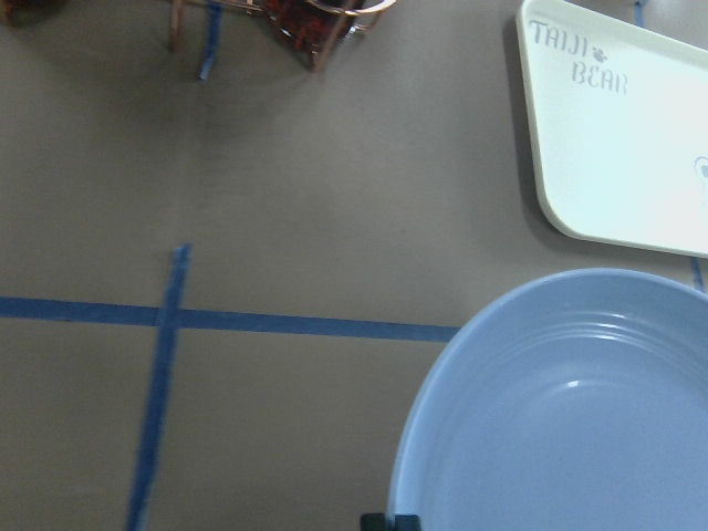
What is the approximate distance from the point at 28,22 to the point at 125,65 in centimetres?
5.5

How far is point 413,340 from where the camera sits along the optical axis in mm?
314

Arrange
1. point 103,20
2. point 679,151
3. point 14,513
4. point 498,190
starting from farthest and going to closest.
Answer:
1. point 679,151
2. point 498,190
3. point 103,20
4. point 14,513

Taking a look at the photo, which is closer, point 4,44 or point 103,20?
point 4,44

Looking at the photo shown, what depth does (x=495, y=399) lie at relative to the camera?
0.20 metres

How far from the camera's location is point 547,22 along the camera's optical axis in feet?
1.44

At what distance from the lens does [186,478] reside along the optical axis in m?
0.25

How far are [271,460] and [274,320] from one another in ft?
0.24

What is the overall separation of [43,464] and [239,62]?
247mm

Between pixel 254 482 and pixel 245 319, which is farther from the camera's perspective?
pixel 245 319

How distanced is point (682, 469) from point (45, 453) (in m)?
0.28

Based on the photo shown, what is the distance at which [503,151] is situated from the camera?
382mm

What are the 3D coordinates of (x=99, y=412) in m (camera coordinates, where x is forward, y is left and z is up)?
(0.246, 0.122, -0.069)

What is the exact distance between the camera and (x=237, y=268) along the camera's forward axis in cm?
28.8

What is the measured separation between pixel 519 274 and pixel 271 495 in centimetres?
21.2

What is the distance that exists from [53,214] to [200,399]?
121 millimetres

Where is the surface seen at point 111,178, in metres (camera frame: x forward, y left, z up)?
(0.276, 0.131, 0.048)

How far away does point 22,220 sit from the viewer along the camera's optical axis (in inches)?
10.07

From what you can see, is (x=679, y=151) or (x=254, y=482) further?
(x=679, y=151)

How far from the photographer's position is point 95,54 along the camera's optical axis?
0.29 m

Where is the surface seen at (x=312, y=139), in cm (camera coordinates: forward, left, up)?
(32.7, 2.7, 8.2)

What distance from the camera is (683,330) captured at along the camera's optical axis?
8.46 inches

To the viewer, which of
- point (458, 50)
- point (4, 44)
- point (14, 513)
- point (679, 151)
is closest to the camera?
point (14, 513)
